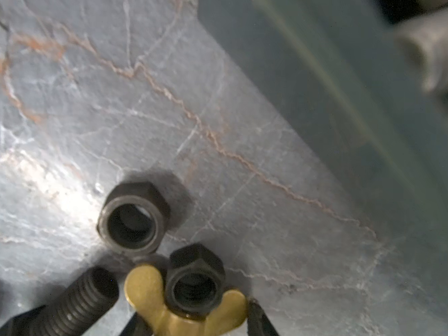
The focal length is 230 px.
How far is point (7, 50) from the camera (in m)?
0.065
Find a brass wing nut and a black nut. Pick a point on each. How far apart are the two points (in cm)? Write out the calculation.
Brass wing nut: at (180, 331), depth: about 8.3 cm
Black nut: at (194, 288), depth: about 8.8 cm
Difference across the image: about 1.4 cm
Depth difference = 8.8 - 8.3 = 0.5 cm
Distance = sqrt(difference across the image^2 + depth difference^2) = sqrt(1.4^2 + 0.5^2) = 1.5 cm
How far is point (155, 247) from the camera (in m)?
0.073
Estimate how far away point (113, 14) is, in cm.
6.4
